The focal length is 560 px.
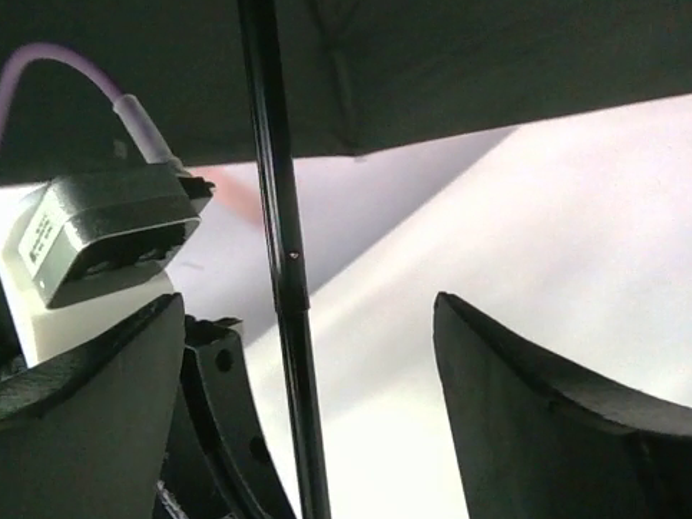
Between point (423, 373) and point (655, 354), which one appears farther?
point (423, 373)

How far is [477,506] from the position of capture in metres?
0.116

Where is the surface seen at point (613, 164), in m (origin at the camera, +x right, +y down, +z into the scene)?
(0.282, -0.102, 0.600)

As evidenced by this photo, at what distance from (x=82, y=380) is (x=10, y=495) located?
0.025 m

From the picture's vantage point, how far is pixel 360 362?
60.5 centimetres

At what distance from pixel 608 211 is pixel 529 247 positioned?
0.269 feet

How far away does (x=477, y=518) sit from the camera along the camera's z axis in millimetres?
116

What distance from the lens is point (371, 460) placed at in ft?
1.692

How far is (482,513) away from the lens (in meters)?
0.112

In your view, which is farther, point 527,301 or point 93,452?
point 527,301

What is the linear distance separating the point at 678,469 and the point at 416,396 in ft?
1.639

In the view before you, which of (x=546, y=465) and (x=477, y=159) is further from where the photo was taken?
(x=477, y=159)

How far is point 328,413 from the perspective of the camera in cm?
57.7

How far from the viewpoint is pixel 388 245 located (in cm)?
70.8

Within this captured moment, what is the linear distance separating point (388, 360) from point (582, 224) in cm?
23.8

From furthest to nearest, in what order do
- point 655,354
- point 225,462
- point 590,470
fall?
point 655,354 → point 225,462 → point 590,470

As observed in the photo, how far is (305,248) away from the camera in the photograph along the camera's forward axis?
2.390 feet

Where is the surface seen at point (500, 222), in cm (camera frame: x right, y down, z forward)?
(17.1, -4.3, 63.1)

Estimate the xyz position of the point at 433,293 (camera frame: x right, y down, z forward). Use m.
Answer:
(0.093, 0.035, 0.616)

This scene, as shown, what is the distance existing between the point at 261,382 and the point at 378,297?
0.563ft

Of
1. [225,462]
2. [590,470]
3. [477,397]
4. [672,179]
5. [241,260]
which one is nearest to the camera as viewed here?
[590,470]

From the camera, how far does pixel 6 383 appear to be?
0.085m

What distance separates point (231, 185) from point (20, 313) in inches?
19.91
